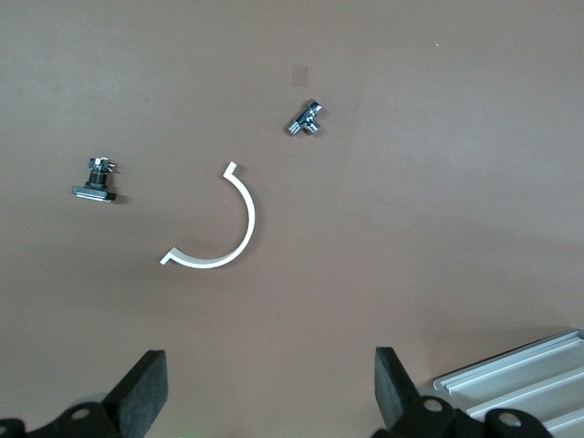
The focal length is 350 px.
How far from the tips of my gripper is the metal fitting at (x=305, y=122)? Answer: The metal fitting at (x=305, y=122) lies roughly 16.9 inches from the fingertips.
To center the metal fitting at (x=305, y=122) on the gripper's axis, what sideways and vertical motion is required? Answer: The sideways and vertical offset from the gripper's axis to the metal fitting at (x=305, y=122) is 1.0 inches right and 7.1 inches up.
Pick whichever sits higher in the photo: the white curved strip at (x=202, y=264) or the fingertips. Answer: The white curved strip at (x=202, y=264) is higher in the photo.
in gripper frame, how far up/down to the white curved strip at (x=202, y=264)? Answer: For the arm to point straight at the white curved strip at (x=202, y=264), its up/down shift in the end effector's frame is 1.5 inches down.
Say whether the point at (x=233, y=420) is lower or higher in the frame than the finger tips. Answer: In the frame, the point at (x=233, y=420) appears lower than the finger tips.
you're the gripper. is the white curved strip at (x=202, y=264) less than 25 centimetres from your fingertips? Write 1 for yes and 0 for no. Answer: 0
